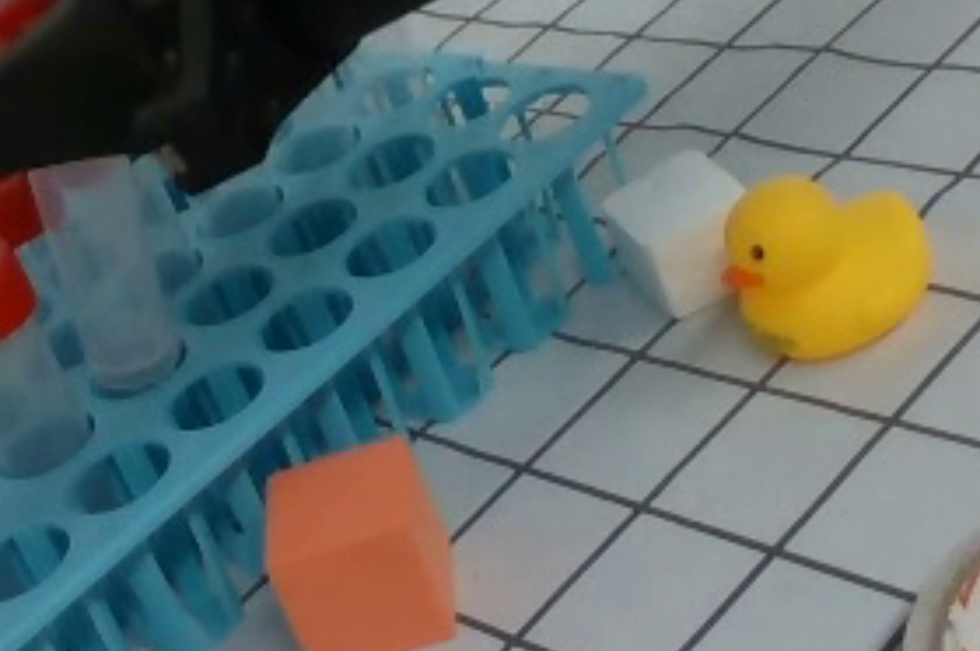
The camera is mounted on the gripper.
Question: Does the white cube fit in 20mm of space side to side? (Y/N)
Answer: N

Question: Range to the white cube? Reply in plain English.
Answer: I'd say 556mm.

